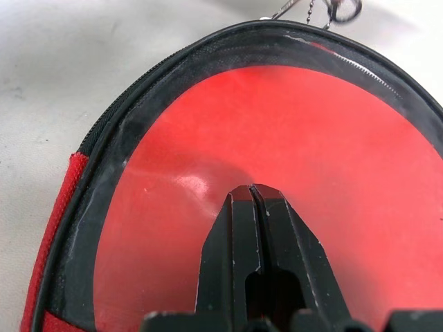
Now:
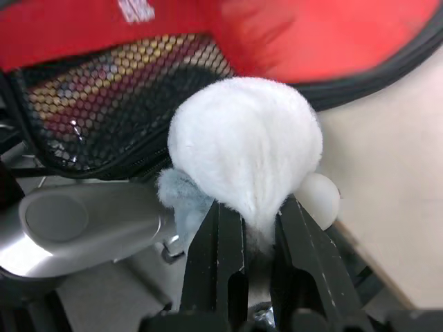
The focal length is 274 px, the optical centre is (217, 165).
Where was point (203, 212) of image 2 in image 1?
moved
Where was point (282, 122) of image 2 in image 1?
out of view
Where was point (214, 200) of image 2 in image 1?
moved
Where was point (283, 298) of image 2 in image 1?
on the gripper
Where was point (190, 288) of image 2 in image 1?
on the gripper
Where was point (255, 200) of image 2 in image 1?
moved
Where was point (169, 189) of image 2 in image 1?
moved
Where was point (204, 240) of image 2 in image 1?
on the gripper
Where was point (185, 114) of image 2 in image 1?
out of view
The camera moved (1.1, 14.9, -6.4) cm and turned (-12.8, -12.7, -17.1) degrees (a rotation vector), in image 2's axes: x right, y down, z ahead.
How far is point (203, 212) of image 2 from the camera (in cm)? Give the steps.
Match in image 1: it moved, so can't triangulate
Depth by eye ≈ 8.5 cm
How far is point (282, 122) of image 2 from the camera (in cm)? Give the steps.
Match in image 1: out of view, so can't triangulate
Depth by eye ≈ 7.8 cm
